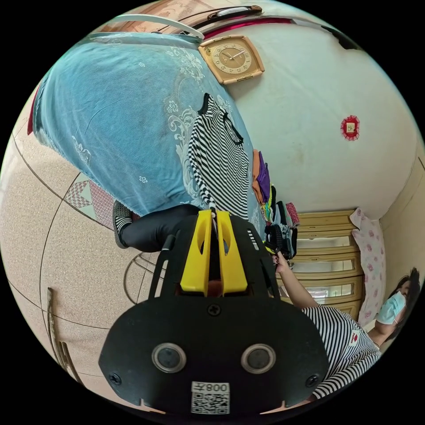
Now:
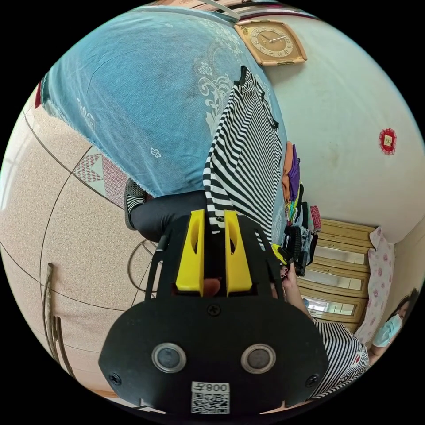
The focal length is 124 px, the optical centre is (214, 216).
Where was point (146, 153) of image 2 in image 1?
[135, 181]
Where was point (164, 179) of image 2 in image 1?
[149, 198]
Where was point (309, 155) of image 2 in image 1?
[275, 158]
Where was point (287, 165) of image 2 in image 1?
[255, 171]
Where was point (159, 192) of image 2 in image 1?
[144, 211]
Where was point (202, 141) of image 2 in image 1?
[174, 168]
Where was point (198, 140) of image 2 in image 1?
[172, 167]
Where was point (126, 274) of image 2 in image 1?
[123, 292]
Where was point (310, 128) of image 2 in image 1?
[272, 134]
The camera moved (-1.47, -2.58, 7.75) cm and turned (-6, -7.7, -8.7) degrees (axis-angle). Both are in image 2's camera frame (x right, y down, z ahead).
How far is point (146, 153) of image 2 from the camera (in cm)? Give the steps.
Match in image 1: (135, 181)
Lens distortion: too large to triangulate
Depth by eye: about 17.6 cm
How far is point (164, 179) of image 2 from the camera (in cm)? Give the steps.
Match in image 1: (149, 198)
Lens distortion: too large to triangulate
Depth by eye: about 23.2 cm
